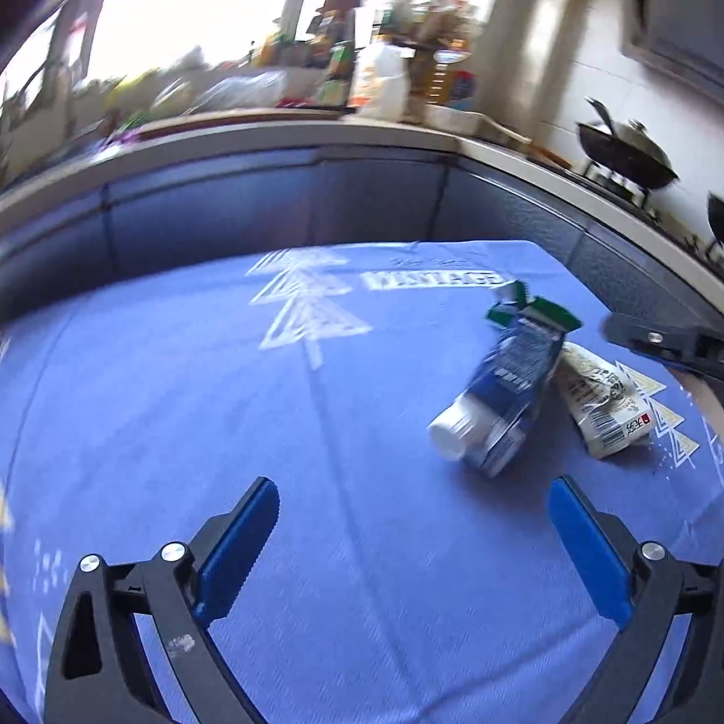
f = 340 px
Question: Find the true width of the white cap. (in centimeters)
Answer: It's about 3.8 centimetres across.

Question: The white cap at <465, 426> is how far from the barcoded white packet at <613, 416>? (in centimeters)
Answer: Straight line: 14.7 centimetres.

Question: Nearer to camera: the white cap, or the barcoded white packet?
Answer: The nearer one is the white cap.

